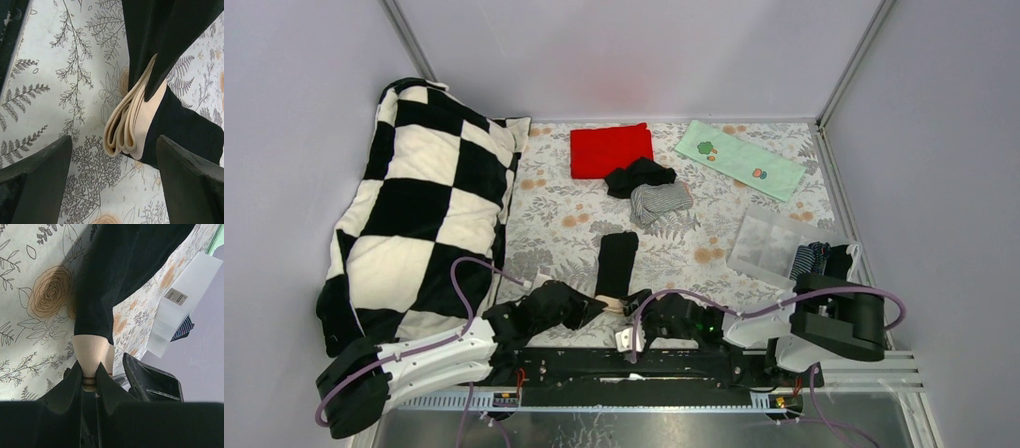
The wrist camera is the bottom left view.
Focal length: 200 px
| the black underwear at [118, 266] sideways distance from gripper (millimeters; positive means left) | -20 |
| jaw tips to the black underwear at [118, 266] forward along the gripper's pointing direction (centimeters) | 4.8 |
